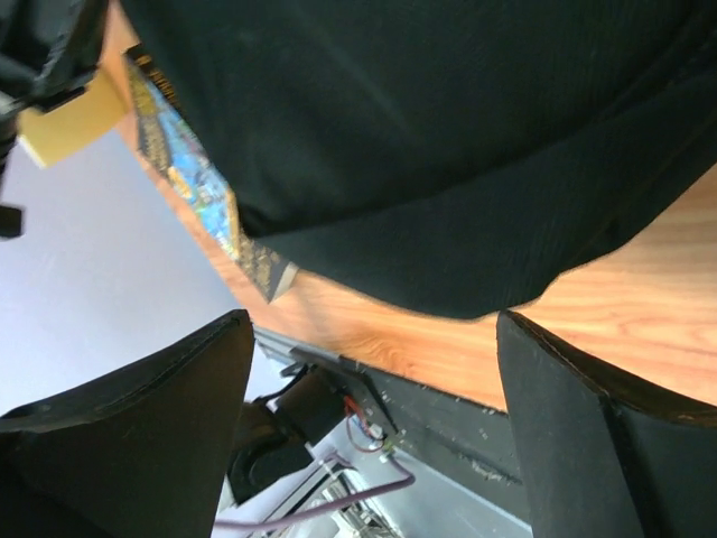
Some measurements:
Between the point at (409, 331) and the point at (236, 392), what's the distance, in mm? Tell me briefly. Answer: Somewhere around 187 mm.
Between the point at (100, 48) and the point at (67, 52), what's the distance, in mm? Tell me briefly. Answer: Somewhere around 40 mm.
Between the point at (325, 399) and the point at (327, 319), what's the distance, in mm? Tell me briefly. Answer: Somewhere around 104 mm.
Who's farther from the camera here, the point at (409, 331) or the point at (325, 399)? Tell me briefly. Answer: The point at (325, 399), I'd say.
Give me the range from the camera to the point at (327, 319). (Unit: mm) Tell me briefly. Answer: About 433 mm.
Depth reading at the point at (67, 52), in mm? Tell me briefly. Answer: Close to 236 mm.
